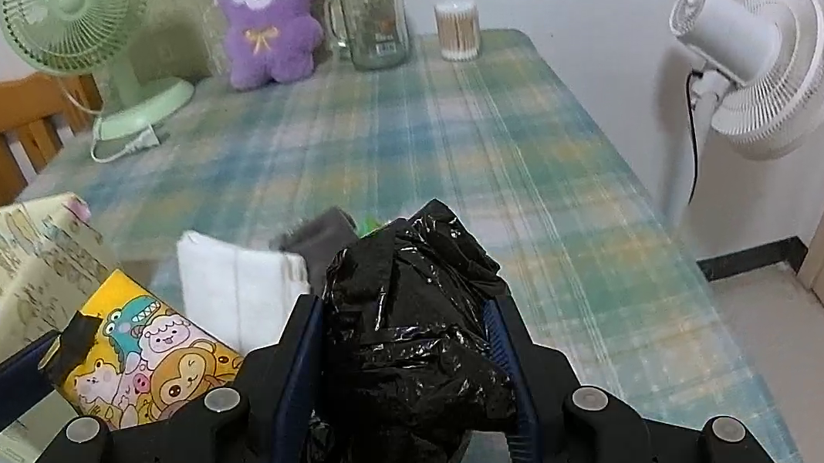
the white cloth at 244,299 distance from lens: 23 centimetres.
